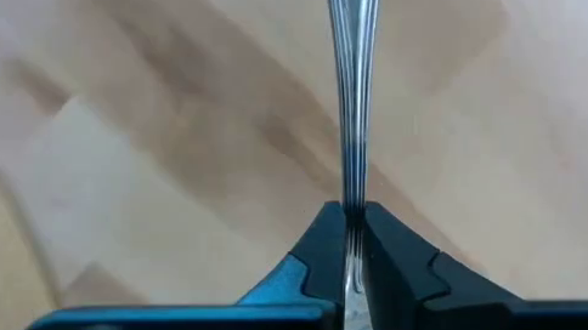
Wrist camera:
Q1. i need the depth for the silver metal utensil at x=352, y=74
Answer in a sentence.
A1. The z-distance from the camera to the silver metal utensil at x=352, y=74 is 8.8 centimetres.

Q2. distance between point x=207, y=214 and the silver metal utensil at x=352, y=74? Answer in a sentence.
A2. The distance from point x=207, y=214 to the silver metal utensil at x=352, y=74 is 8.8 centimetres.

Q3. what depth is point x=44, y=157 at
Answer in a sentence.
A3. The z-distance from the camera to point x=44, y=157 is 14.6 centimetres.

Q4. Tell me the distance between point x=221, y=106 and point x=185, y=37. Answer in a sentence.
A4. Point x=221, y=106 and point x=185, y=37 are 2.7 centimetres apart.

Q5. Length of the straight line joining point x=69, y=255 and point x=77, y=124? Answer in a sentence.
A5. The distance of point x=69, y=255 from point x=77, y=124 is about 5.0 centimetres.

Q6. Estimate depth: point x=221, y=106. Answer in a sentence.
A6. Along the camera's viewing axis, point x=221, y=106 is 14.5 centimetres out.

Q7. Using depth, how far is point x=44, y=157 from point x=326, y=98? Answer in a sentence.
A7. The real-world distance between point x=44, y=157 and point x=326, y=98 is approximately 10.3 centimetres.

Q8. How far away from the viewer does point x=326, y=98 sit? Answer in a sentence.
A8. The picture puts point x=326, y=98 at a depth of 14.5 centimetres.

